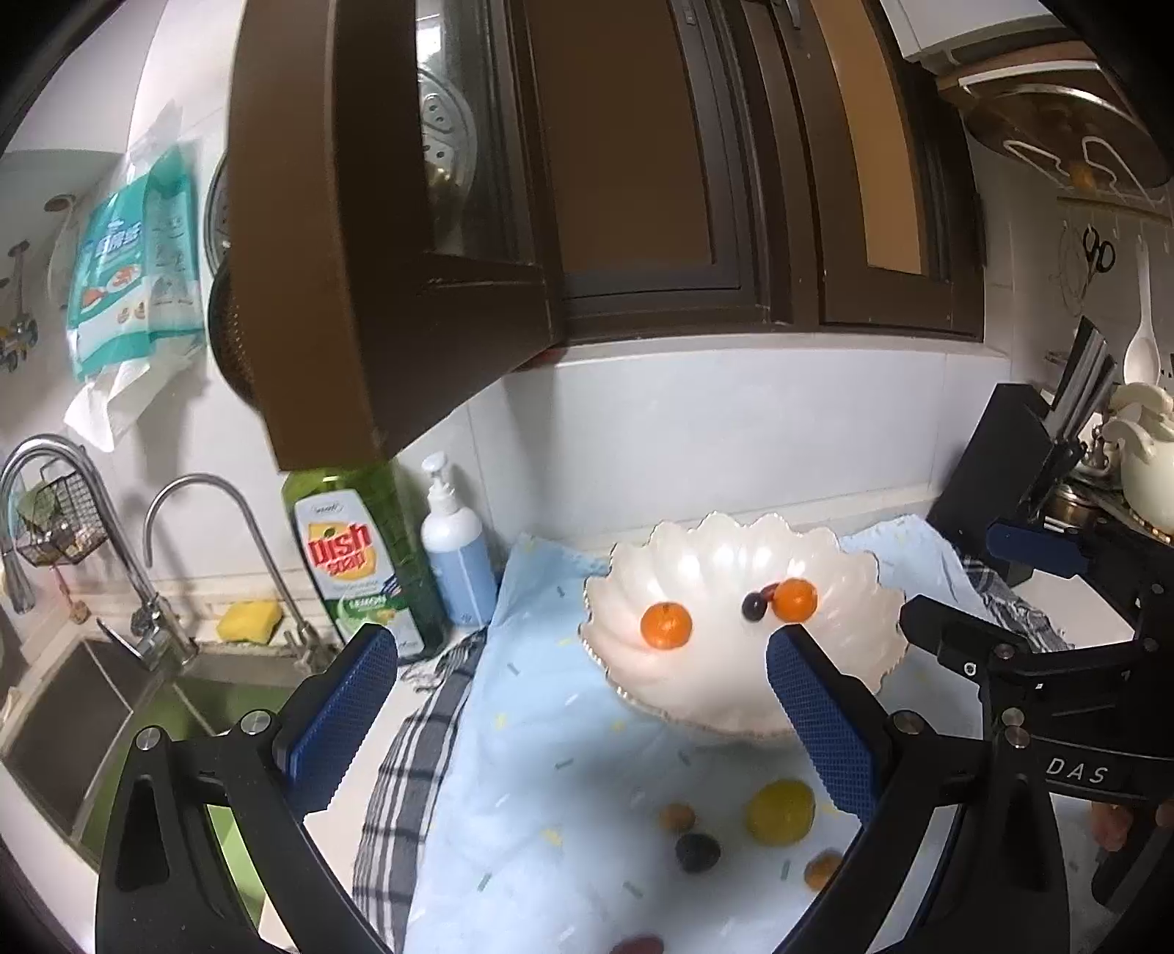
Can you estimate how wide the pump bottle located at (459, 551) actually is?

Looks like 5.9 centimetres.

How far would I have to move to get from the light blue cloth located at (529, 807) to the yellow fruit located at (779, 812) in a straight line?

16.9 centimetres or so.

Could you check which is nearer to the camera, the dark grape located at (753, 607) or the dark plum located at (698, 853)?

The dark plum.

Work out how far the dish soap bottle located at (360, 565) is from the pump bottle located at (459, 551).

Close to 9.3 centimetres.

